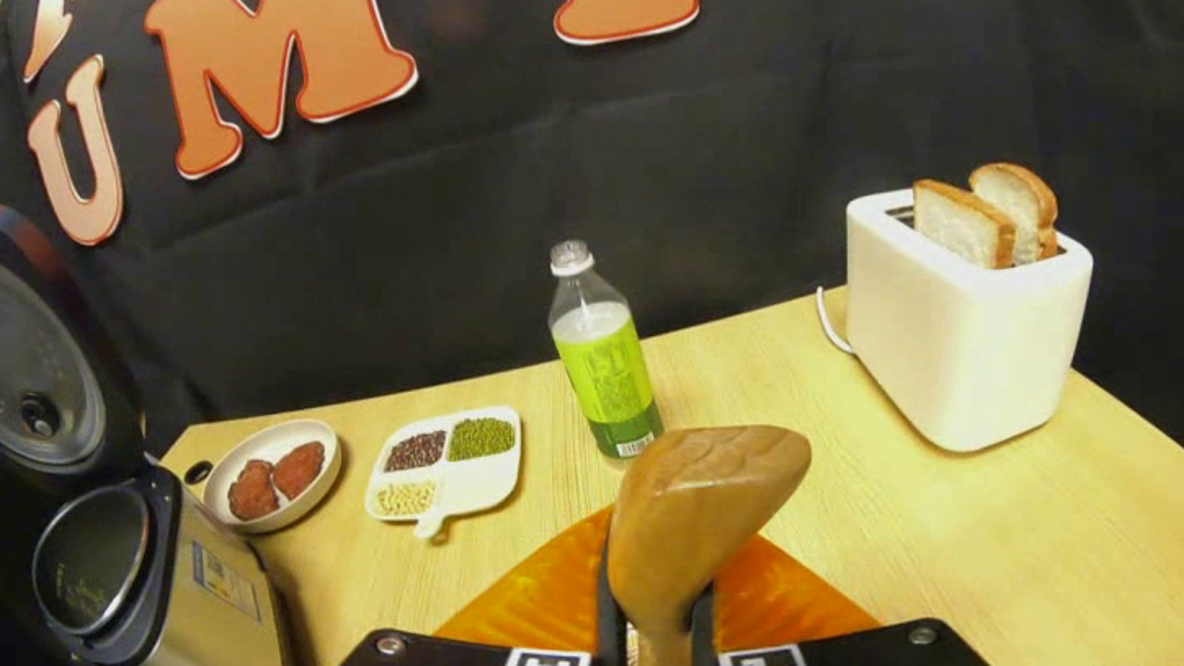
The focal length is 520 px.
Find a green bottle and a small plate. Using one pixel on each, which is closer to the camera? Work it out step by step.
Green bottle: pixel (605, 358), depth ≈ 36.5 cm
Small plate: pixel (270, 477), depth ≈ 44.7 cm
Depths: 36.5 < 44.7
Answer: green bottle
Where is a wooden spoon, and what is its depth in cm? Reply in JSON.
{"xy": [694, 510], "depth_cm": 8.3}
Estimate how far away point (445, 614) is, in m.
0.279
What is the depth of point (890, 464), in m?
0.338
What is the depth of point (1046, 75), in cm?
49.7
